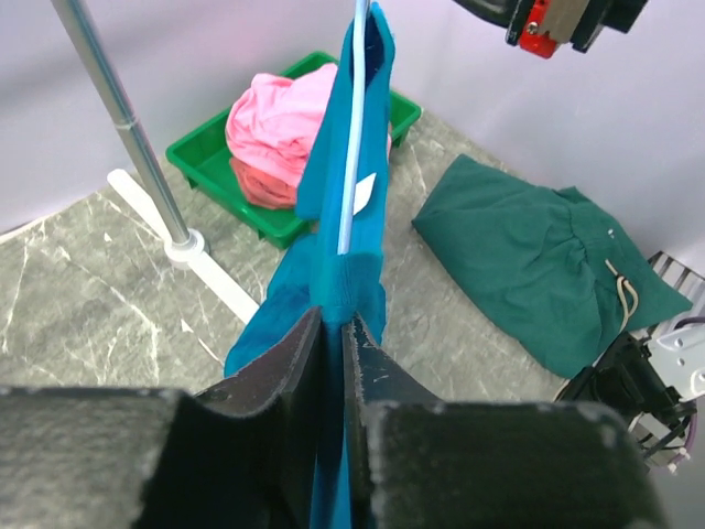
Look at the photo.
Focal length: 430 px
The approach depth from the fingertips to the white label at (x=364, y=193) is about 1.7 in.
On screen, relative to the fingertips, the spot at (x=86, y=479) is lower.
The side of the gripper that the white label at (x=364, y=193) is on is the right.
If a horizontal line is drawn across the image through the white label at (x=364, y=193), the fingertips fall below it.
